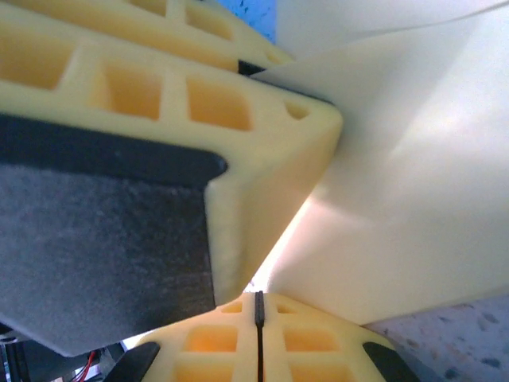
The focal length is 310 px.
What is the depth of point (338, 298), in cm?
7.6
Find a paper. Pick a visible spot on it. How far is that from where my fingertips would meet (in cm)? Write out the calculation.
Where the fingertips would meet: at (260, 309), depth ~ 9.3 cm
Paper: at (402, 232), depth ~ 6.1 cm
Ahead = object depth - fingertip depth = 6.1 - 9.3 = -3.2 cm
Right of the fingertips ~ 2.7 cm
Down from the fingertips ~ -2.7 cm
Straight-line distance = sqrt(ahead**2 + right**2 + down**2) = sqrt((-3.2)**2 + 2.7**2 + (-2.7)**2) = 5.0 cm
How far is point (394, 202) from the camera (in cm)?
6.1
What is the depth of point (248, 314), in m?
0.07
